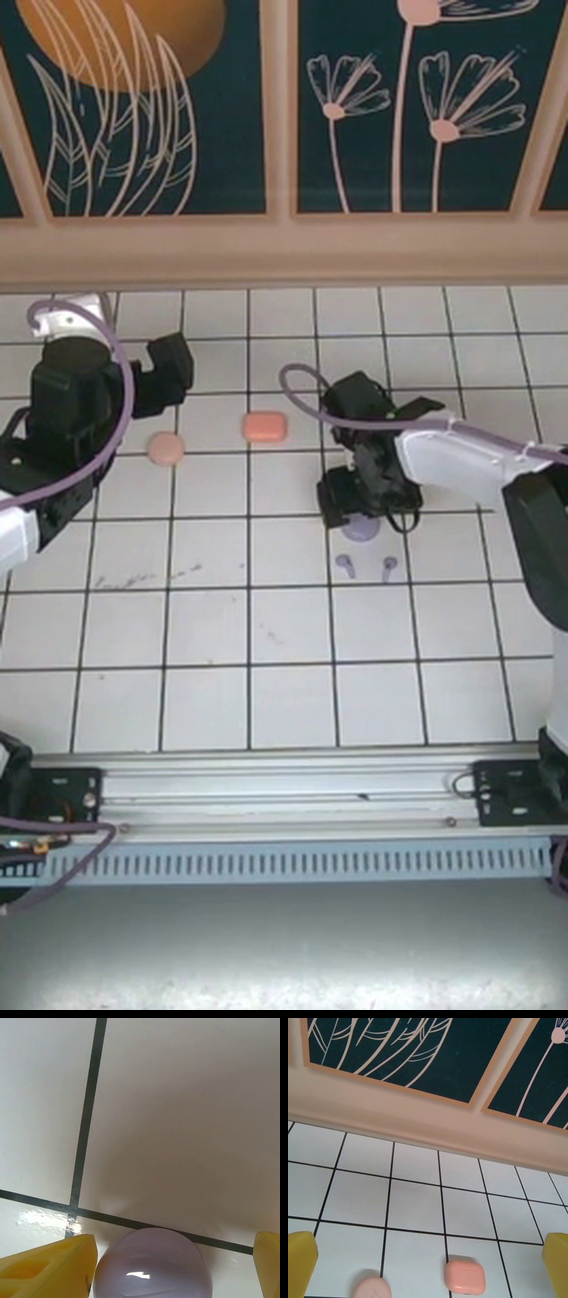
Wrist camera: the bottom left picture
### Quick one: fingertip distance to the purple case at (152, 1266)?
1.2 centimetres

